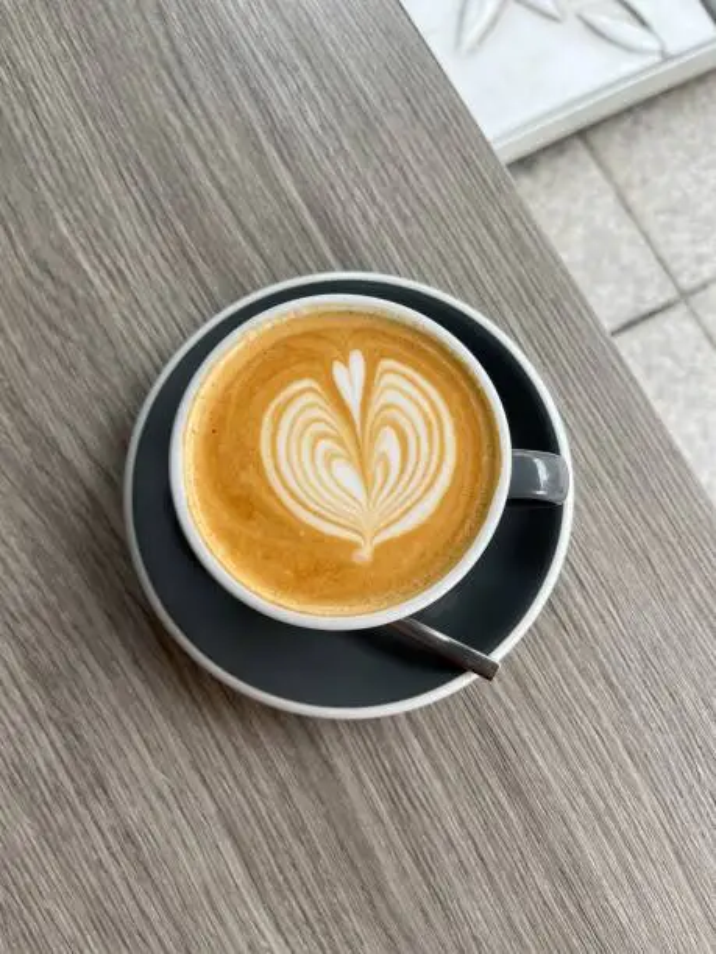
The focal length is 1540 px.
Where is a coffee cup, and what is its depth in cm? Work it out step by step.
Position in the image: (345, 463)
Edge pixels: (170, 460), (567, 469)
Apparent span = √((567 - 170)² + (469 - 460)²) = 397 px
True span ≈ 13.0 cm
Distance from the camera = focal length · true span / apparent span = 1540 · 13.0 / 397 = 50.4 cm
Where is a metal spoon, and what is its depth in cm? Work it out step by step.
Position in the image: (448, 647)
Edge pixels: (395, 622), (495, 672)
Apparent span = √((495 - 395)² + (672 - 622)²) = 112 px
True span ≈ 3.7 cm
Distance from the camera = focal length · true span / apparent span = 1540 · 3.7 / 112 = 50.9 cm
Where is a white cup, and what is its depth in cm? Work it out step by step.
Position in the image: (482, 532)
Edge pixels: (170, 469), (557, 460)
Apparent span = √((557 - 170)² + (469 - 460)²) = 387 px
True span ≈ 12.4 cm
Distance from the camera = focal length · true span / apparent span = 1540 · 12.4 / 387 = 49.3 cm
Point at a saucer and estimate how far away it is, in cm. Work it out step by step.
Position in the image: (365, 650)
Edge pixels: (153, 607), (568, 460)
Apparent span = √((568 - 153)² + (607 - 460)²) = 440 px
True span ≈ 14.7 cm
Distance from the camera = focal length · true span / apparent span = 1540 · 14.7 / 440 = 51.5 cm
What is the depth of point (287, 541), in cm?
49.7
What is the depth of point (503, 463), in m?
0.501
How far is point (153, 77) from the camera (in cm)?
55.2
